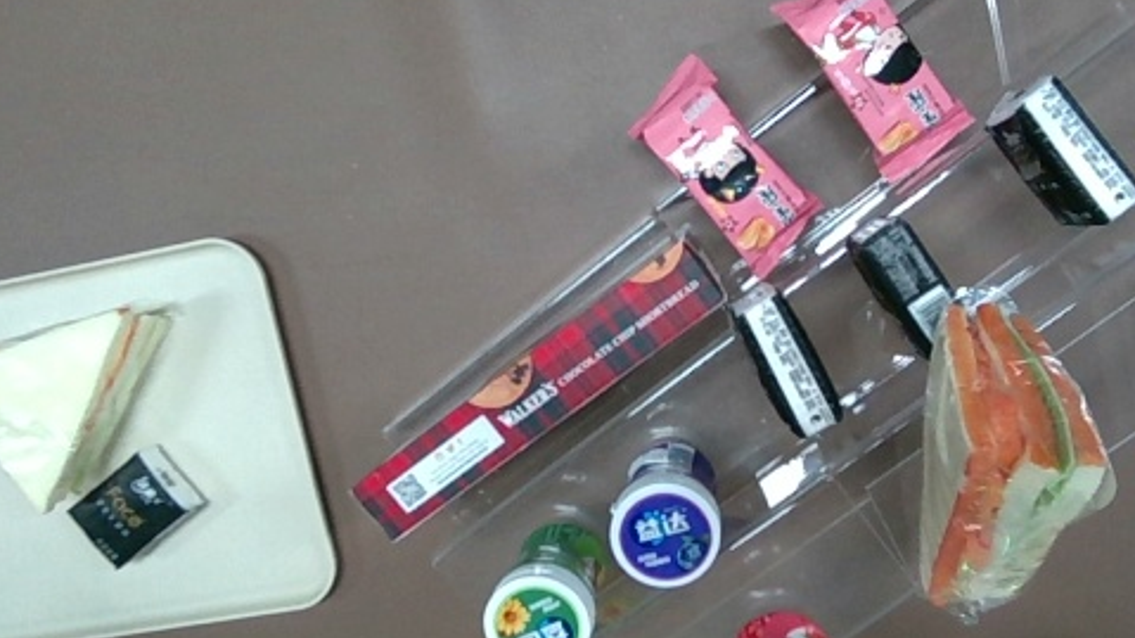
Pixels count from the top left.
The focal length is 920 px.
Prompt: If I pad the canvas so the sandwich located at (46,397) ends up centred, which side needs no padding, right or left?
Response: right

Prompt: To drag the sandwich toward the middle of the image, which side of it do you hold, right or left?
Response: right

